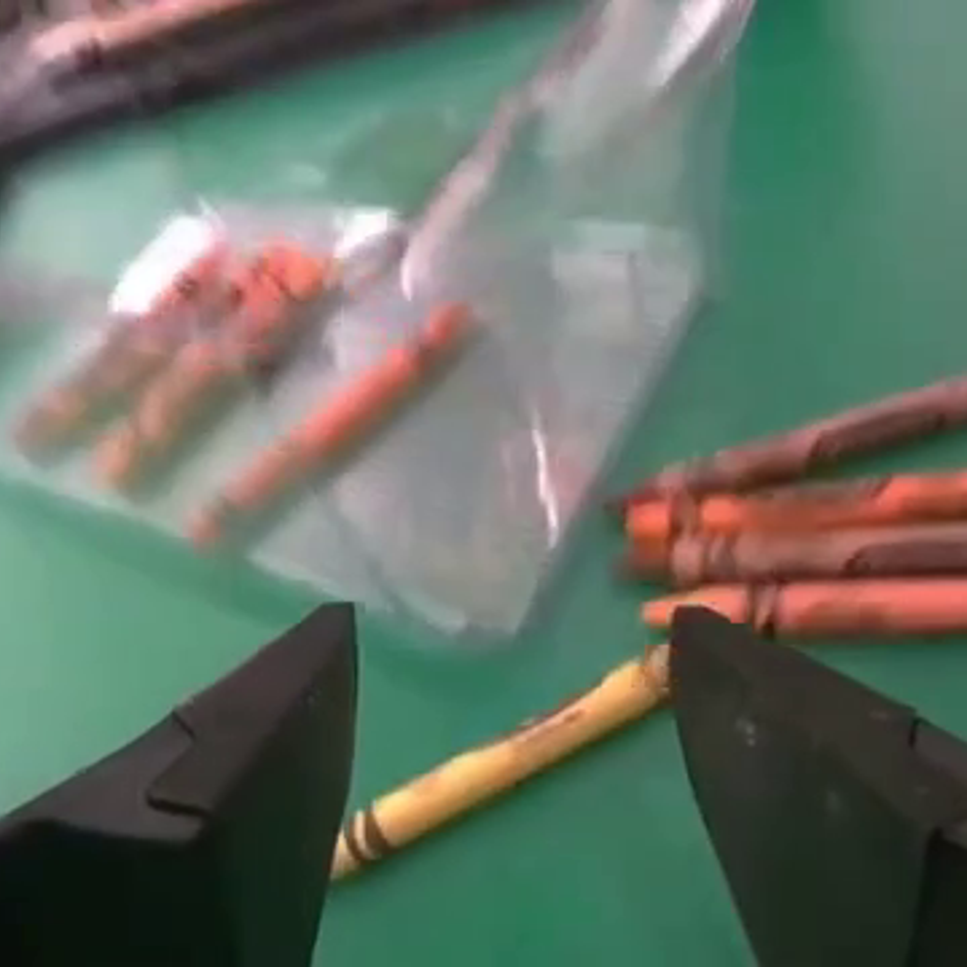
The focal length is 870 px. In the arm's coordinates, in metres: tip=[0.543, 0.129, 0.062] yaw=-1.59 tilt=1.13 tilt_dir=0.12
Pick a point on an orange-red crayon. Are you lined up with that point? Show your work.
Orange-red crayon: pixel (350, 417)
Spot straight below the gripper: (597, 821)
Offset right in the picture ≈ -0.047 m
Offset up in the picture ≈ 0.102 m
Picture right, in the arm's axes = (cos(yaw), sin(yaw)) = (cos(-1.59), sin(-1.59)) = (-0.019, -1.000)
Picture up, in the arm's axes = (-sin(yaw), cos(yaw)) = (1.000, -0.019)
Move = offset right * picture right + offset up * picture up = -0.047 * (-0.019, -1.000) + 0.102 * (1.000, -0.019) = (0.103, 0.045) m
Goal = tip + move = (0.543, 0.129) + (0.103, 0.045) = (0.646, 0.174) m
Length of the move = sqrt(0.103^2 + 0.045^2) = 0.112 m
Lined up (within 0.02 m)? 0.112 >= 0.02, so no
